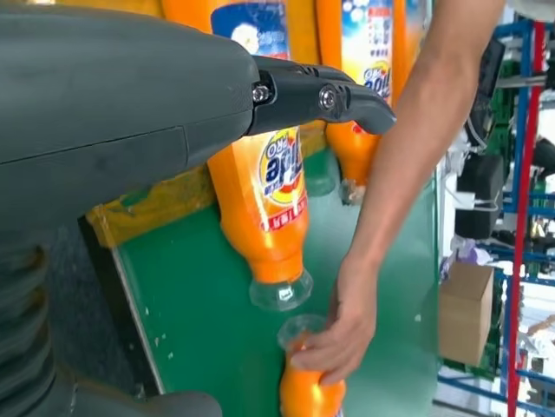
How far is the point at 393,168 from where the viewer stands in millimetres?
412

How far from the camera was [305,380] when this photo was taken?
39.6 centimetres

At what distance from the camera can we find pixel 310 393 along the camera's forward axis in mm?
396

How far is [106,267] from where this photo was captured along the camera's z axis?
269mm

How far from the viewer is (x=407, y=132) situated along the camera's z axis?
1.353 feet
